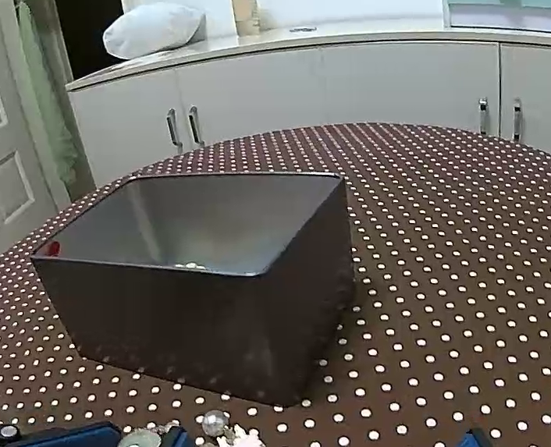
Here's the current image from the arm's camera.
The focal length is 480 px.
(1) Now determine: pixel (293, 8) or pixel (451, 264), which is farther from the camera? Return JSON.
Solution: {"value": "pixel (293, 8)"}
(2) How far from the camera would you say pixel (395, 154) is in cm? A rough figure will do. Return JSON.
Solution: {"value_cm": 44}
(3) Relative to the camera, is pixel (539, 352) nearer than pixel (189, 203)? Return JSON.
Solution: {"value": true}
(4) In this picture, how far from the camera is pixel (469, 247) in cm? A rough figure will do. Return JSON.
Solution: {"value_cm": 28}
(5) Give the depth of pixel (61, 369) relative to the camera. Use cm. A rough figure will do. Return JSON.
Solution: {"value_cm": 24}
